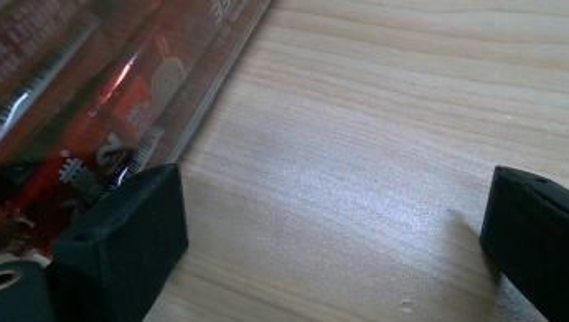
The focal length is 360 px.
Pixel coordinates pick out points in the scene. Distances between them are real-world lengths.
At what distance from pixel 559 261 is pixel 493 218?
0.76 inches

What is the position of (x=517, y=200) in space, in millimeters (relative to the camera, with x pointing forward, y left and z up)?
(74, -50, -9)

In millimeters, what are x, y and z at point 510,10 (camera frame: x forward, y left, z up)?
(137, -88, 59)

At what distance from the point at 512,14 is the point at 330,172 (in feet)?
0.329

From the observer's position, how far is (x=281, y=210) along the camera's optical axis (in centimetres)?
10.3

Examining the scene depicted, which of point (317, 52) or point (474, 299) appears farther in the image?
point (317, 52)

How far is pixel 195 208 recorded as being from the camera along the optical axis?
4.13 inches

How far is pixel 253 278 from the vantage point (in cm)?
9.5

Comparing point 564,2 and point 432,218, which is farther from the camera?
point 564,2

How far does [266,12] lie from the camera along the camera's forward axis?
142mm

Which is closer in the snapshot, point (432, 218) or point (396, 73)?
point (432, 218)

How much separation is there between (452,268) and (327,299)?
35 mm

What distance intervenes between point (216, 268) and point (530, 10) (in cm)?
14.9

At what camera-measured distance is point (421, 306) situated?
8.9 cm

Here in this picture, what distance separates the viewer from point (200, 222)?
0.338 ft

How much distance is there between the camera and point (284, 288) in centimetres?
9.3

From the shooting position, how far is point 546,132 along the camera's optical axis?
11.0 centimetres
